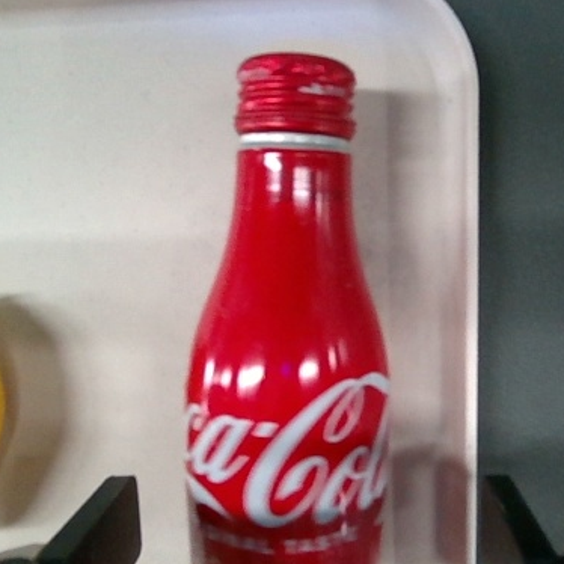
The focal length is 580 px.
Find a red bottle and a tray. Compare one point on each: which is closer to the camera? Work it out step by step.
Red bottle: at (288, 373), depth: about 12.3 cm
Tray: at (42, 139), depth: about 17.4 cm
Compare the depths: 12.3 < 17.4
Closer to the camera: red bottle
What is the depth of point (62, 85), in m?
0.172
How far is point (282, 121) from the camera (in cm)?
12.6
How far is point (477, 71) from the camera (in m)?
0.165
